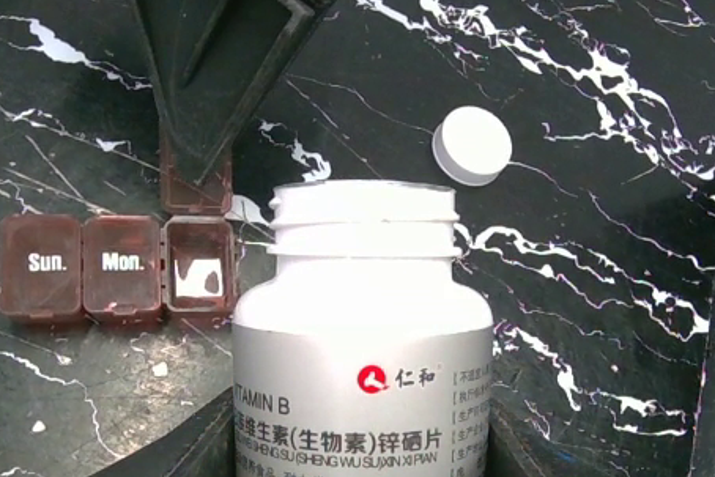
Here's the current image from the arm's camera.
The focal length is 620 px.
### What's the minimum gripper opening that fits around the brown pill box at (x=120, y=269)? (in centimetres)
4.2 centimetres

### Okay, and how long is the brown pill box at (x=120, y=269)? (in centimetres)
8.4 centimetres

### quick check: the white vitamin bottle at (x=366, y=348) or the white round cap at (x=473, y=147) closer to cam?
The white vitamin bottle

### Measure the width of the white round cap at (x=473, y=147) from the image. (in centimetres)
3.9 centimetres

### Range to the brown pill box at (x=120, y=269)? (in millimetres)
233 millimetres

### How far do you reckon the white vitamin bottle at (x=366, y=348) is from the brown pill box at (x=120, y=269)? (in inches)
6.5 inches

